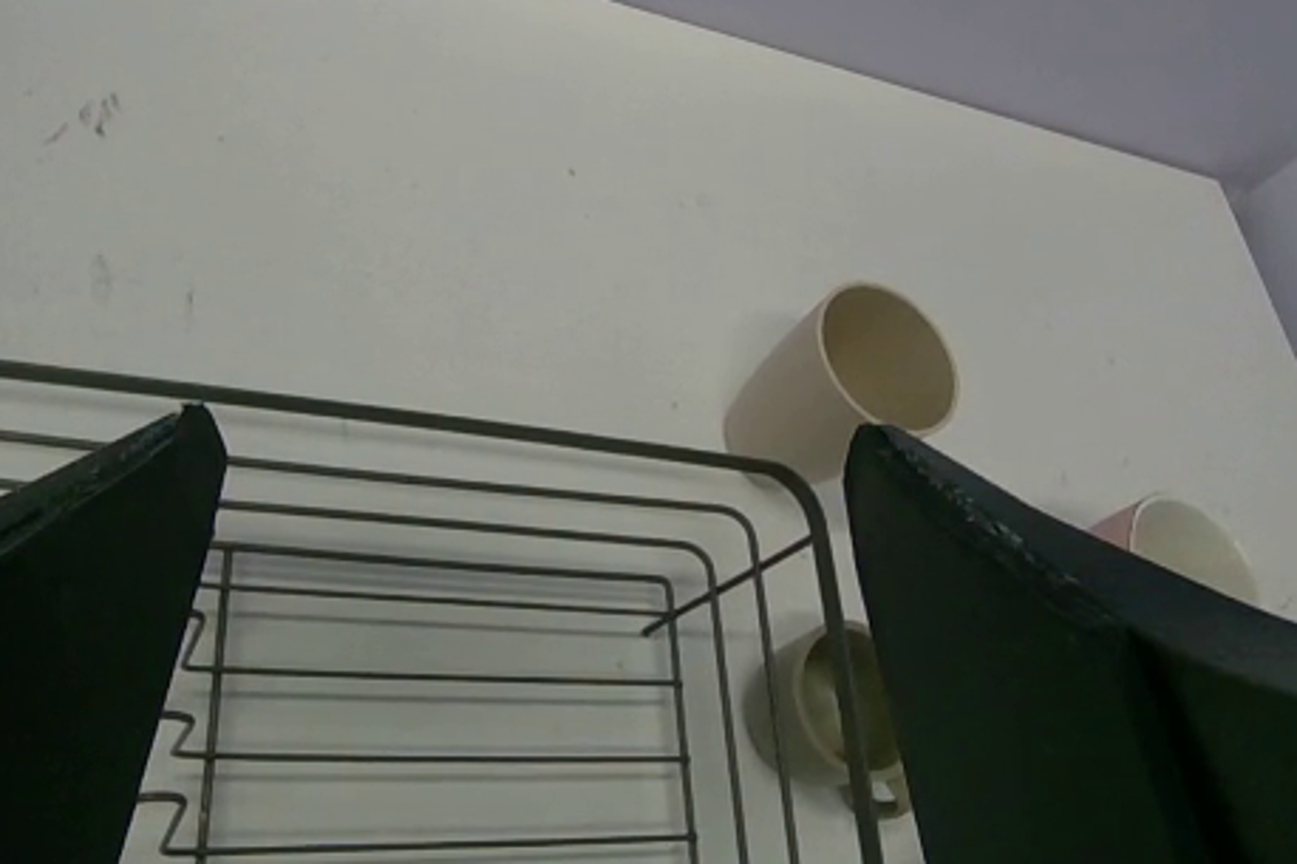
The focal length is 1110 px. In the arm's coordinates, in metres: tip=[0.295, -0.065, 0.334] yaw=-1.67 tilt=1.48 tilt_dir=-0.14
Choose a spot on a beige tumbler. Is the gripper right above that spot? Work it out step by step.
Beige tumbler: at (865, 361)
Going straight down, the gripper lands at: (185, 813)
Error right in the image ≈ 0.276 m
Error up in the image ≈ 0.221 m
Image right, in the arm's axes = (cos(yaw), sin(yaw)) = (cos(-1.67), sin(-1.67)) = (-0.099, -0.995)
Image up, in the arm's axes = (-sin(yaw), cos(yaw)) = (0.995, -0.099)
Move = error right × image right + error up × image up = 0.276 × (-0.099, -0.995) + 0.221 × (0.995, -0.099) = (0.193, -0.296) m
Goal = tip + move = (0.295, -0.065) + (0.193, -0.296) = (0.488, -0.361) m
Distance to move = √(0.193² + (-0.296)²) = 0.353 m
Lined up (within 0.02 m)? 0.353 ≥ 0.02, so no
